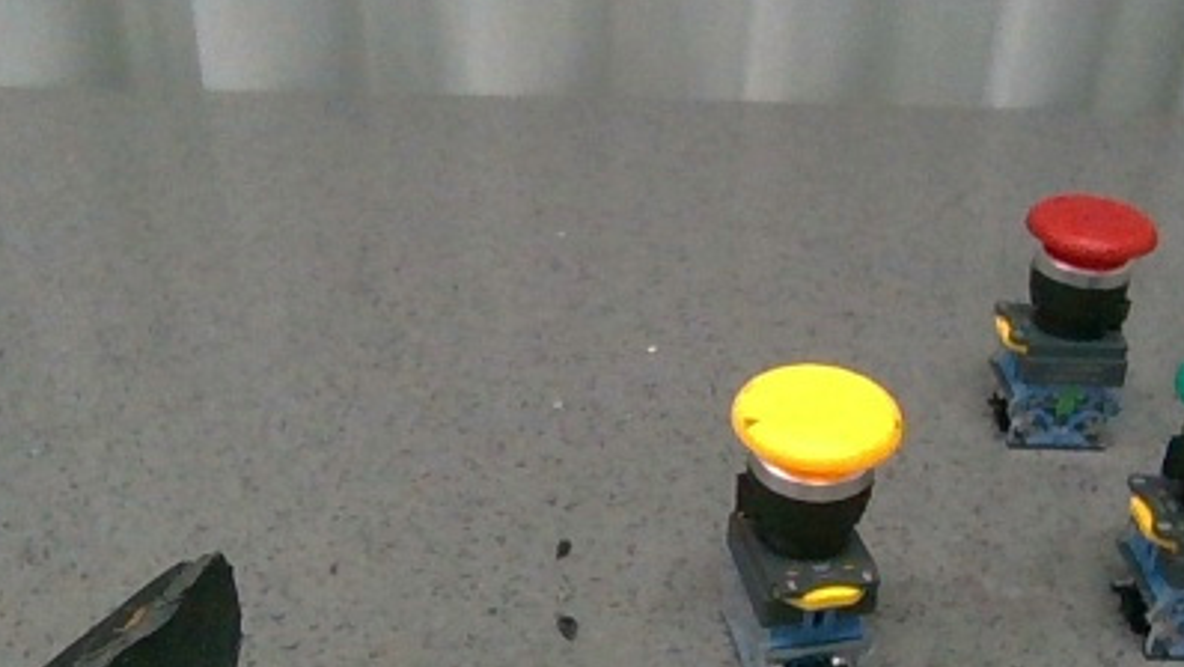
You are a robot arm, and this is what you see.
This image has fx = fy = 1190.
Is the red button wider than a width of 0.084 m? no
In image coordinates, is the red button located right or left of the yellow cap seen at (822, 421)? right
Is the 0.018 m finger gap wide enough to fit the yellow cap seen at (822, 421)? no
Relative to the photo, should the yellow cap seen at (822, 421) be pushed down or up so it arrives at the red button? up
